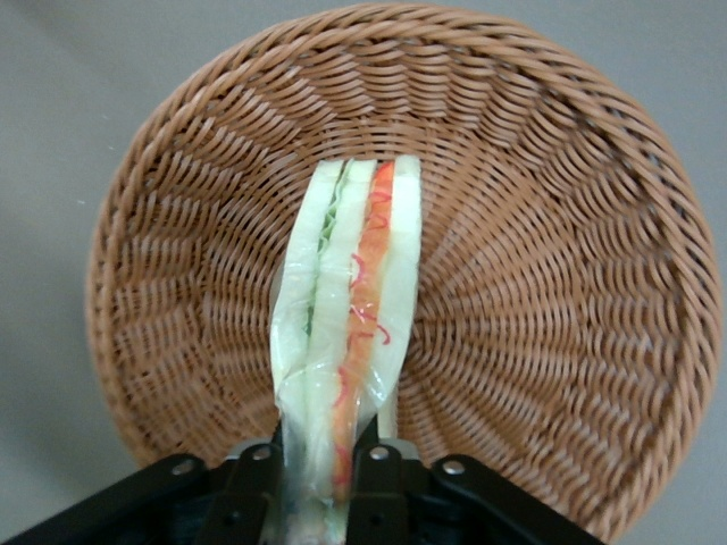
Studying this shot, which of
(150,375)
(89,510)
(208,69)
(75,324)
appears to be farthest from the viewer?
(75,324)

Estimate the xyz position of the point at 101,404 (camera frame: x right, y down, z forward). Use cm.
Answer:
(-17.5, 8.4, 28.9)

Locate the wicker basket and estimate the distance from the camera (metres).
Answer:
[544, 226], 0.228 metres

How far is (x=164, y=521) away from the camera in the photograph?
10.1 cm

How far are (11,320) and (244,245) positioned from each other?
0.172 meters

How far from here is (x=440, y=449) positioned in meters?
0.257

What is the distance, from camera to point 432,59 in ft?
0.620

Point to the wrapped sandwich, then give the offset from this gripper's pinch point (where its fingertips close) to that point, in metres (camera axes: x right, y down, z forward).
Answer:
(347,329), offset (0.006, -0.035, -0.017)

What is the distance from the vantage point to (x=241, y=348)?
25.8 centimetres

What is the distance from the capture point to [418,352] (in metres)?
0.249

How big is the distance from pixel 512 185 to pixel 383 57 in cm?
9.1

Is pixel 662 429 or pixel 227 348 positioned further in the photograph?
pixel 227 348

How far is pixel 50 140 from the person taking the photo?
0.850 feet

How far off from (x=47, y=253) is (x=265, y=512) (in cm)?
26.3

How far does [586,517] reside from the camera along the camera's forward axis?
21.2 centimetres

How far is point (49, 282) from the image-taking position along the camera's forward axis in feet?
0.908

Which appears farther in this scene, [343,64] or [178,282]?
[178,282]

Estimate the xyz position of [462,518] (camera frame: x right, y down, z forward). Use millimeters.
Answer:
(22, 56, 102)

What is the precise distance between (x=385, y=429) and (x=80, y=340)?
238 millimetres
